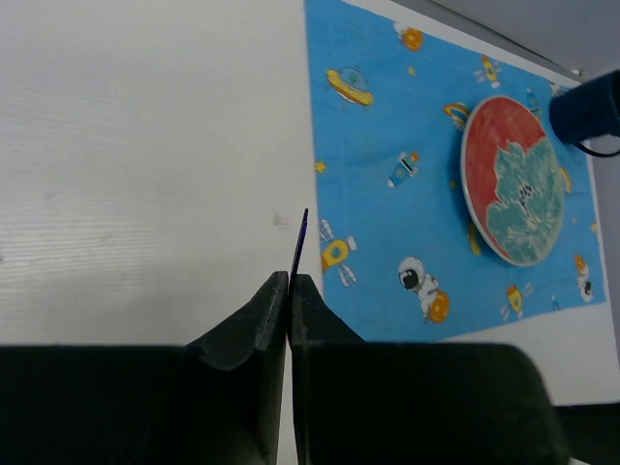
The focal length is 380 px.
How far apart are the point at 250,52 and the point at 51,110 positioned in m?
0.161

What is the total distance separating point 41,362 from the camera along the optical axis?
0.109ft

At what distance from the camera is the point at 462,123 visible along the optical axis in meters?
0.457

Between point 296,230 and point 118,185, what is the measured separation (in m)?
0.142

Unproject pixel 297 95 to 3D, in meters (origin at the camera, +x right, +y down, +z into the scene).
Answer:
(-0.008, -0.130, 0.342)

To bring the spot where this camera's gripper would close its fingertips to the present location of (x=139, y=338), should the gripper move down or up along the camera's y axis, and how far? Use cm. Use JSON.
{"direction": "down", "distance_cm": 5.1}

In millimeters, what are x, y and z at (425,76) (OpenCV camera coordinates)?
(139, -188, 436)

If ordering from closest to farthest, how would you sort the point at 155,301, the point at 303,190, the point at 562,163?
1. the point at 155,301
2. the point at 303,190
3. the point at 562,163

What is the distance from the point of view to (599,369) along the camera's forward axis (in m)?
0.580

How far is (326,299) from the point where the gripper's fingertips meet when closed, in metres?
0.192

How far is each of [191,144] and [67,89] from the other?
8.6cm

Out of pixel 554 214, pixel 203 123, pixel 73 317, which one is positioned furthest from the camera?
pixel 554 214

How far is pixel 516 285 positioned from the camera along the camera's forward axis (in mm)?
484

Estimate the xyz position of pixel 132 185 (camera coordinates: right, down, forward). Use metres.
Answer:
(-0.122, -0.037, 0.263)

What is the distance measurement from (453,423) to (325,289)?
1.011 ft

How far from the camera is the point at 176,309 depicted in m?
0.270

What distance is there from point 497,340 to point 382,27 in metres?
0.386

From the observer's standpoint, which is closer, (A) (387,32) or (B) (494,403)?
(B) (494,403)

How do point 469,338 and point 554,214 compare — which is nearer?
point 469,338

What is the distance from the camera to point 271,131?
32.5 centimetres

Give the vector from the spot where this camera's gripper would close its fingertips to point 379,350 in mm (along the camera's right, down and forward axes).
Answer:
(12, -7, -115)

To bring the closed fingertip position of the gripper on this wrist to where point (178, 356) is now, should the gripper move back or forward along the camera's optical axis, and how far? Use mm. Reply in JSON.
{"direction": "back", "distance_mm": 115}

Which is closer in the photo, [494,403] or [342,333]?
[494,403]

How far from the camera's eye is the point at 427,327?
0.396 m

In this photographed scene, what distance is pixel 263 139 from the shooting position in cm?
32.0

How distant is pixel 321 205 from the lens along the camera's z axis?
1.124 ft

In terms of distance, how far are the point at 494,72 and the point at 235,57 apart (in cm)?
37.9
